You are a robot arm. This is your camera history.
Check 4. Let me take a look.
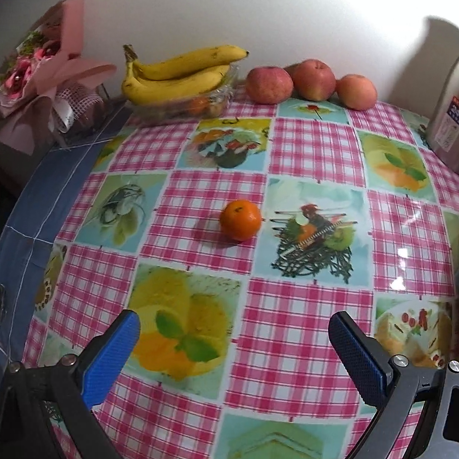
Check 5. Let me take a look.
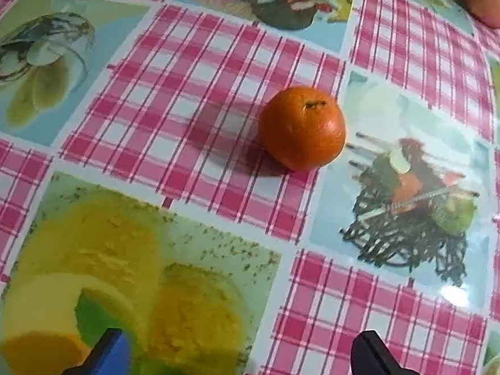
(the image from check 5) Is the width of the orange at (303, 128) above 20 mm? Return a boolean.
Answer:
true
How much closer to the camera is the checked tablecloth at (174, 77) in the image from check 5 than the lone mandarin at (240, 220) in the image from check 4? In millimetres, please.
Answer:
33 mm
